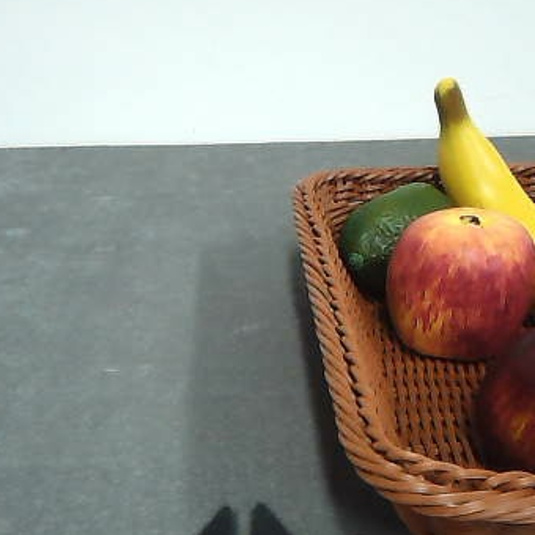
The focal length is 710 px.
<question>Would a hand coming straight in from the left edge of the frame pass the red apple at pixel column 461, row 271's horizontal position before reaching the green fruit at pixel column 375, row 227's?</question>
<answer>No.</answer>
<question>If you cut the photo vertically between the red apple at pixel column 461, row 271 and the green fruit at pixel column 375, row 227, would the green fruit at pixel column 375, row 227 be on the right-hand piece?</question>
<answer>No.</answer>
